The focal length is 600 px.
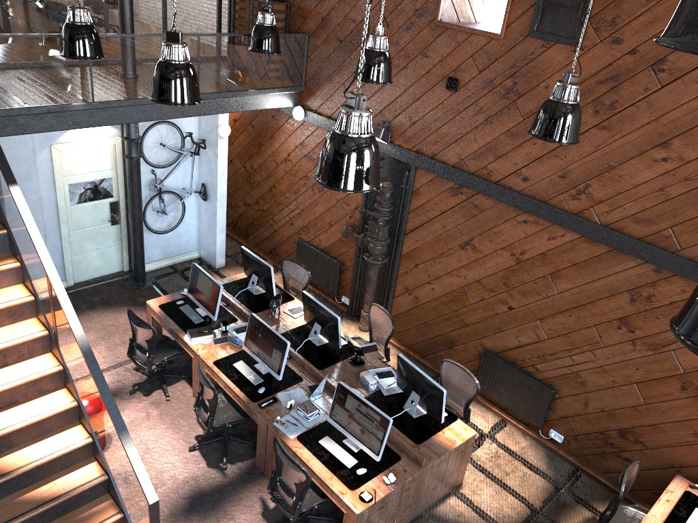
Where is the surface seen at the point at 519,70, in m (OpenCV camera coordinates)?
(1.83, -2.05, 6.47)

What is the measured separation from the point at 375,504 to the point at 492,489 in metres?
1.86

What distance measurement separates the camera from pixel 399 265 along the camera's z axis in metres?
8.49

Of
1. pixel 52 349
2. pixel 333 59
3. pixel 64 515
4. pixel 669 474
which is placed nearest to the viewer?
pixel 64 515

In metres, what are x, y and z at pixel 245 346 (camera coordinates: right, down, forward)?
(-1.20, 0.99, 7.03)

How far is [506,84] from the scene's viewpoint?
6.62 m

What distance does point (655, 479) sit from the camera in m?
6.54

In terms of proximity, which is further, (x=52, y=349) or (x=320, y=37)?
(x=320, y=37)

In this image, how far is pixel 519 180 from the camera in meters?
6.80

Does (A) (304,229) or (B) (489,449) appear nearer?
(B) (489,449)

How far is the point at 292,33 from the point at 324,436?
18.0 feet

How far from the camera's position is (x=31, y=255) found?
205 inches

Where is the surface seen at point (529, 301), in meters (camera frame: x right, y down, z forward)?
(2.13, 0.47, 7.11)

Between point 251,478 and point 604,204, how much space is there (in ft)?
15.3

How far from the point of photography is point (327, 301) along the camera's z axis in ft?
32.1

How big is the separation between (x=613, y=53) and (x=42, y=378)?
6.01 metres

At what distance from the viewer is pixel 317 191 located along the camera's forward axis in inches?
369

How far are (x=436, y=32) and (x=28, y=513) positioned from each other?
20.7 feet

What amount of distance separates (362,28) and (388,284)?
11.5 feet

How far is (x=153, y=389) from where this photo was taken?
748cm

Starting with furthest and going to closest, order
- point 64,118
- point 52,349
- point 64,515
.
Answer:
point 64,118 → point 52,349 → point 64,515

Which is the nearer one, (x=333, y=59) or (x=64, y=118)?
(x=64, y=118)

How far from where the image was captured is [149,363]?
710 cm
